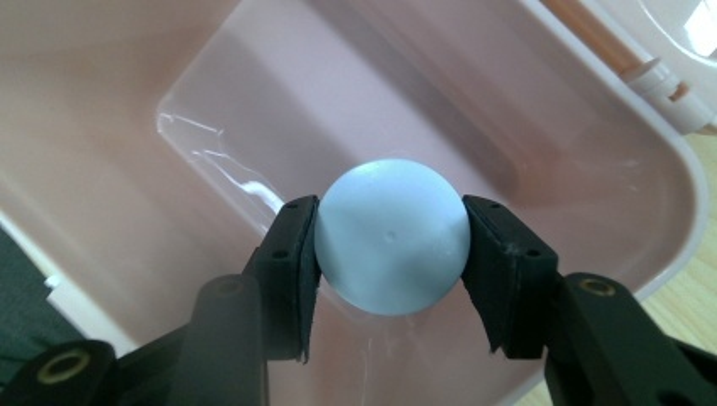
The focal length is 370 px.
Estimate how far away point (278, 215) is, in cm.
9.3
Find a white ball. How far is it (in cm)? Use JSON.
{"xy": [391, 235], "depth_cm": 9.0}
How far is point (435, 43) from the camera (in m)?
0.21
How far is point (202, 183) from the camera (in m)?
0.24
